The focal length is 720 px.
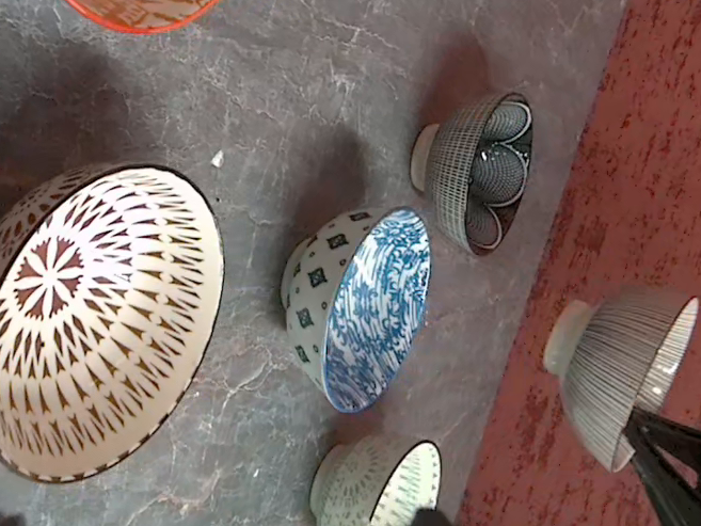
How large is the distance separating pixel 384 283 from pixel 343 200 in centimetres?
5.8

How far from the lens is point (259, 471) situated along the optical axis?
0.497 meters

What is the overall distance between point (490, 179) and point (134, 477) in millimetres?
347

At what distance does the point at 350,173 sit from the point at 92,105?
0.227 meters

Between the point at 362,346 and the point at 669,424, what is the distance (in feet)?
0.674

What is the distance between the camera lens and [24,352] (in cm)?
27.4

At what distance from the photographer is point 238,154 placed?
1.251 feet

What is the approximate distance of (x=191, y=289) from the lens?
0.304m

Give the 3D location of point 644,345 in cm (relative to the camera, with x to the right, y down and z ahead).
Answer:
(17.7, 4.2, 50.9)

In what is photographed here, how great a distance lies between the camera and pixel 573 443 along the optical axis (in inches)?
36.11

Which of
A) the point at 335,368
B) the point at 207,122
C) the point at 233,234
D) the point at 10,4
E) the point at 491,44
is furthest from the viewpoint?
the point at 491,44

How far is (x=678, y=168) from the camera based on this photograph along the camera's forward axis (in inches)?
36.23

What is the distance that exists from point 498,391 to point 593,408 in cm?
42.7

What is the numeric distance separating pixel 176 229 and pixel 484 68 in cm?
40.5

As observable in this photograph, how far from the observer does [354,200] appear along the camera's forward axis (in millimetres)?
503

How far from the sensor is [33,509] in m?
0.328

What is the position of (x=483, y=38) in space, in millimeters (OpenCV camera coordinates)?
(107, -176, 608)

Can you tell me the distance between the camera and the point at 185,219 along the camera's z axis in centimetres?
28.8

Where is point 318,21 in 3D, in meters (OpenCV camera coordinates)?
(-0.019, -0.132, 0.408)

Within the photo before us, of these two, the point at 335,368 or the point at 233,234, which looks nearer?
the point at 233,234

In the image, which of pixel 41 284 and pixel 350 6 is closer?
pixel 41 284

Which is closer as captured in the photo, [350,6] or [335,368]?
[350,6]

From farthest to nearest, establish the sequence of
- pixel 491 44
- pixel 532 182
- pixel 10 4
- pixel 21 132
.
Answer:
pixel 532 182
pixel 491 44
pixel 21 132
pixel 10 4
